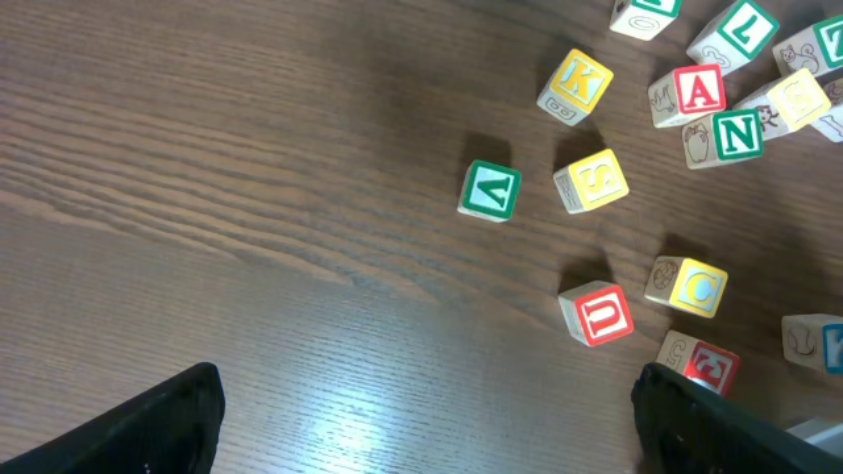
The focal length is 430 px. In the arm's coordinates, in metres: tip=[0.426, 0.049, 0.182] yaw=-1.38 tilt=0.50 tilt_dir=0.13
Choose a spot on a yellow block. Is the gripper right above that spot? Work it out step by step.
Yellow block: at (581, 80)
Where the gripper would land: (412, 302)
Offset right in the image ≈ 0.101 m
Offset up in the image ≈ 0.138 m
Image right, in the arm's axes = (cos(yaw), sin(yaw)) = (cos(-1.38), sin(-1.38)) = (0.190, -0.982)
Image up, in the arm's axes = (-sin(yaw), cos(yaw)) = (0.982, 0.190)
Move = offset right × image right + offset up × image up = 0.101 × (0.190, -0.982) + 0.138 × (0.982, 0.190) = (0.155, -0.073) m
New position = tip + move = (0.426, 0.049) + (0.155, -0.073) = (0.581, -0.024) m
Length of the move = √(0.155² + (-0.073)²) = 0.171 m
Lined up (within 0.02 m)? 0.171 ≥ 0.02, so no
